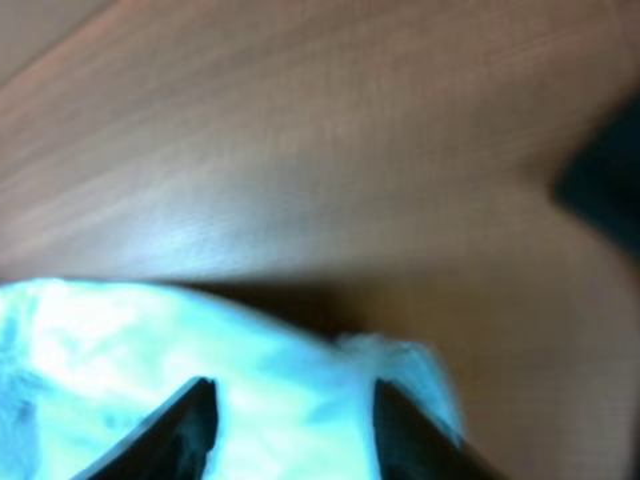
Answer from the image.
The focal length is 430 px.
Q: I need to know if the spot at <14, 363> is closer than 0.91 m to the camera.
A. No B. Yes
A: B.
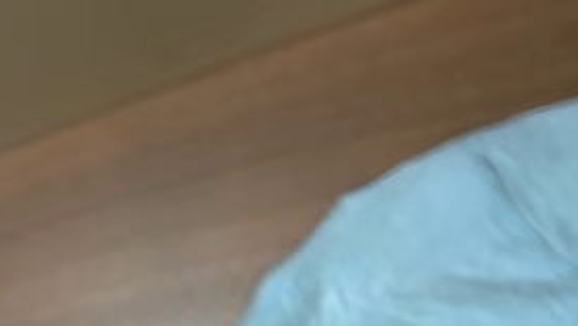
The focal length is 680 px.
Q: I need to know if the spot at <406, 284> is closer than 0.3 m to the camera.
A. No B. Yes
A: A.
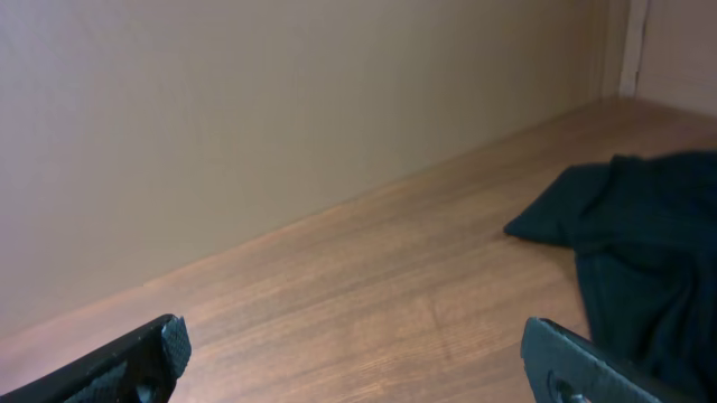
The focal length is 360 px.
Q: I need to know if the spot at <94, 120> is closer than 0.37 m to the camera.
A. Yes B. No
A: B.
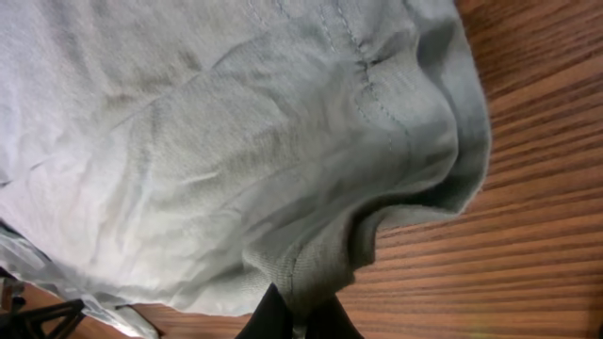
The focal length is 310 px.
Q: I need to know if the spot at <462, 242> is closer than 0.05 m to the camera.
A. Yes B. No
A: B.
